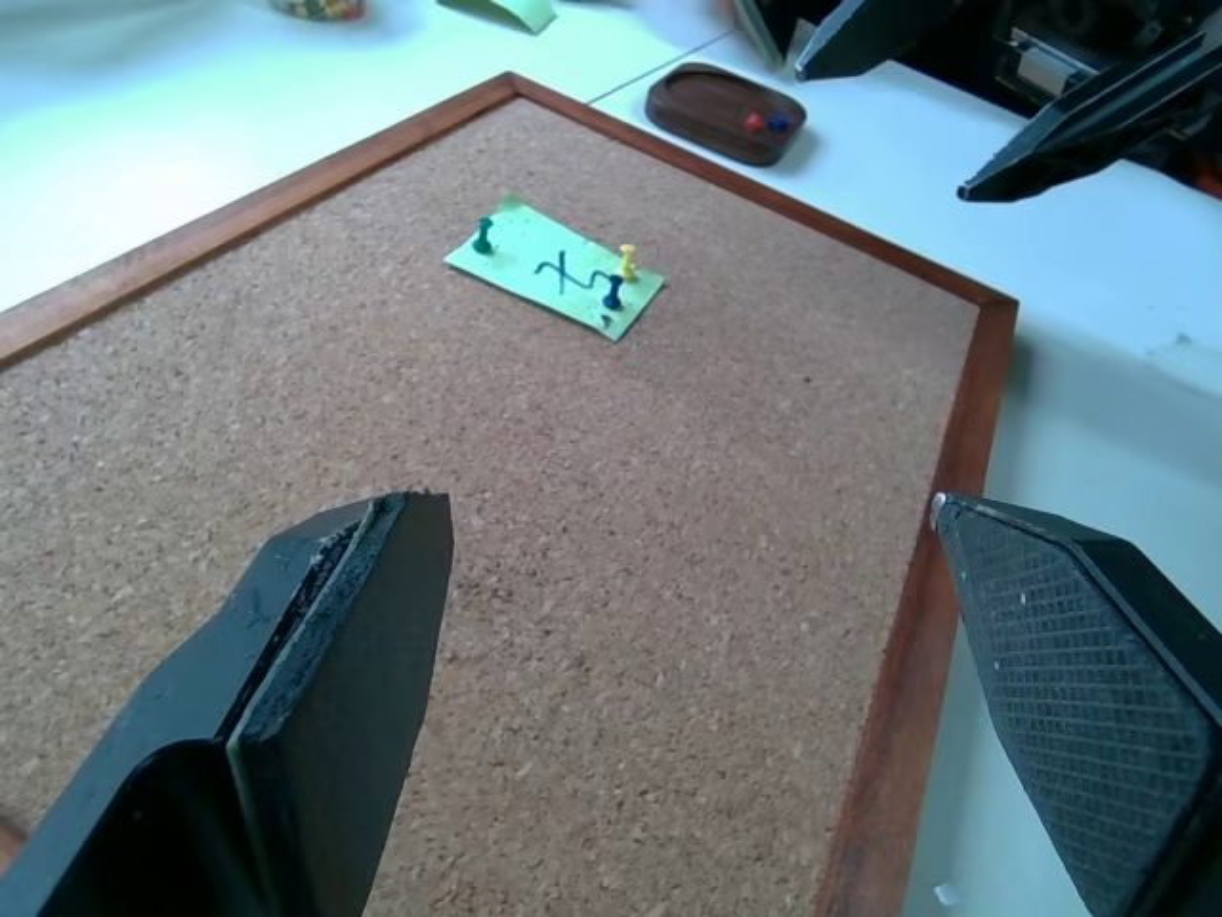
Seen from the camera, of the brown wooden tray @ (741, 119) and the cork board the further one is the brown wooden tray.
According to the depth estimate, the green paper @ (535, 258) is 305 mm from the camera.
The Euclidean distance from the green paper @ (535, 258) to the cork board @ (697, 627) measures 171 mm.
